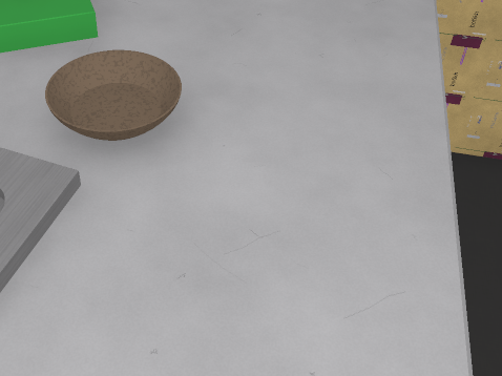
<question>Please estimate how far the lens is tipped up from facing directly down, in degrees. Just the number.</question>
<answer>44</answer>
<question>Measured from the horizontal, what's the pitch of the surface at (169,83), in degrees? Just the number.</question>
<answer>56</answer>
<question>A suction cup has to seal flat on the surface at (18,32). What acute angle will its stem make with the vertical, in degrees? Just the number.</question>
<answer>90</answer>
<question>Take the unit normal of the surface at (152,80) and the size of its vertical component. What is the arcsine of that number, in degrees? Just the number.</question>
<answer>42</answer>
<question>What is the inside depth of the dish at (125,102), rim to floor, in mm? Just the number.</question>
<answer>13</answer>
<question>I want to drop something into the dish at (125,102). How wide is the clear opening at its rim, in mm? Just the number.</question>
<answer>61</answer>
